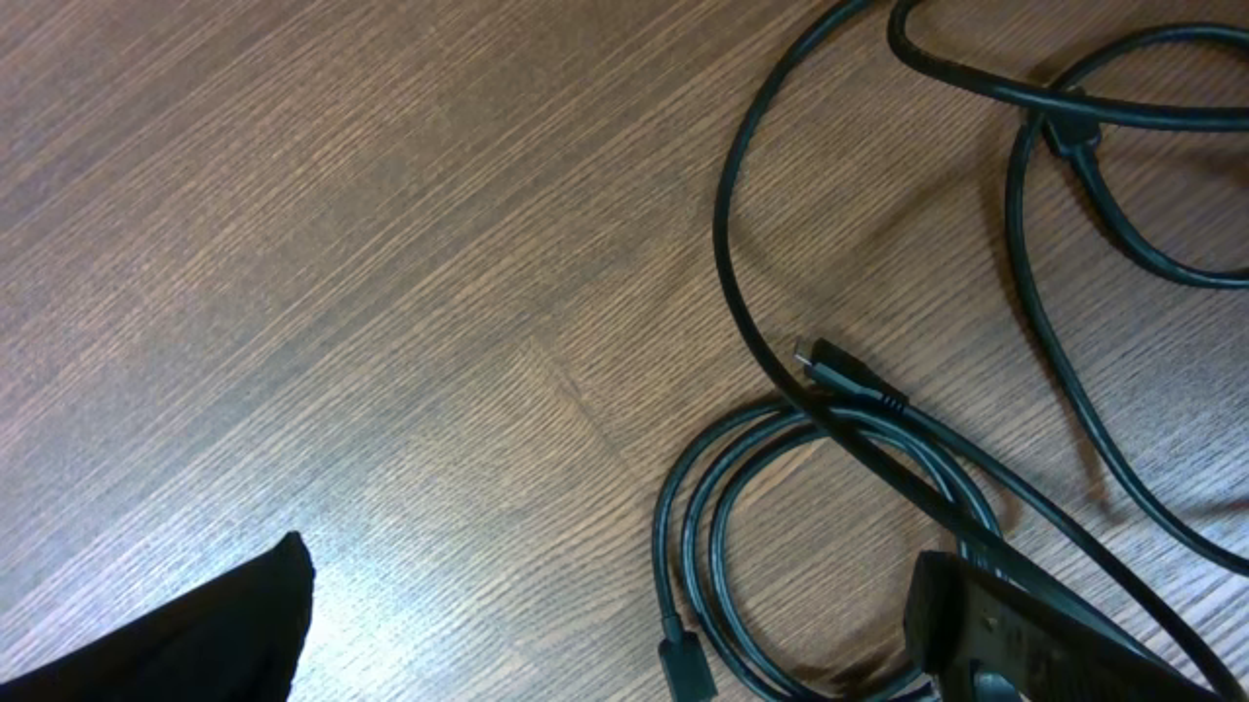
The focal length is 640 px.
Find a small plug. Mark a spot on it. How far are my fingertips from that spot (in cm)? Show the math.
Where the fingertips would meet: at (616, 581), depth ≈ 9.5 cm
Small plug: at (834, 369), depth ≈ 22.7 cm
Ahead = object depth − fingertip depth = 22.7 − 9.5 = 13.2 cm
Right of the fingertips ≈ 7.8 cm
Down from the fingertips ≈ -2.8 cm
Total distance = √(ahead² + right² + down²) = √(13.2² + 7.8² + (-2.8)²) = 15.6 cm
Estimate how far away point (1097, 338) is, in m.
0.225
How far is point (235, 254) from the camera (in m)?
0.259
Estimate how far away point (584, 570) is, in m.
0.239
